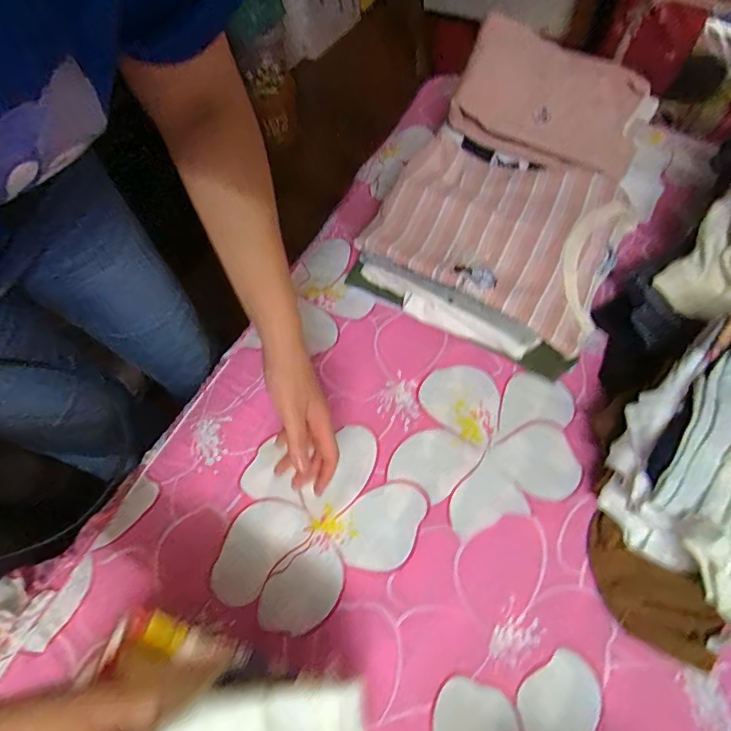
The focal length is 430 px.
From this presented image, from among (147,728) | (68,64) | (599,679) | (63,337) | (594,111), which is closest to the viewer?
(68,64)

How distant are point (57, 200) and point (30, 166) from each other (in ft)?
0.898

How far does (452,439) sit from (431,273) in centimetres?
21.2

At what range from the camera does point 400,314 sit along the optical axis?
0.602 metres

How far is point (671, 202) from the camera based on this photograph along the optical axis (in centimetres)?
69.6

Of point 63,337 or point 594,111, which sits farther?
point 594,111

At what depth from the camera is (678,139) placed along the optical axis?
2.478ft

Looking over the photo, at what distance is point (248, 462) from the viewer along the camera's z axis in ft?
1.746

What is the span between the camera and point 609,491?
0.475 metres

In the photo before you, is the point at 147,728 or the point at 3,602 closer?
the point at 147,728

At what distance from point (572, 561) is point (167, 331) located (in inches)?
23.22

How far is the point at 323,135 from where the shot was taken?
5.721 ft

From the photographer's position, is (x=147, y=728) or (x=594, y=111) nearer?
(x=147, y=728)

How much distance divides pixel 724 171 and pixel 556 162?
22.5cm

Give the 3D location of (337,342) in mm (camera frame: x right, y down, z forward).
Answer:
(-38, -32, 599)

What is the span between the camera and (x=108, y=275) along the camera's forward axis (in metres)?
0.516

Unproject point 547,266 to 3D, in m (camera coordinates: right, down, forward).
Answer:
(0.225, -0.122, 0.533)

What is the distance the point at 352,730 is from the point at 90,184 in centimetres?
58.8

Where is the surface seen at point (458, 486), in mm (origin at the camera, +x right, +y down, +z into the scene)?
(110, 143, 513)

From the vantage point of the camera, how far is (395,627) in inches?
18.04

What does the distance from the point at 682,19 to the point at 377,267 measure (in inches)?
33.75

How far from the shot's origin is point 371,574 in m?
0.482

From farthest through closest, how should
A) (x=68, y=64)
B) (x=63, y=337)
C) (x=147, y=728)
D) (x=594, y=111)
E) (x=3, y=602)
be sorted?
(x=594, y=111) → (x=63, y=337) → (x=3, y=602) → (x=147, y=728) → (x=68, y=64)
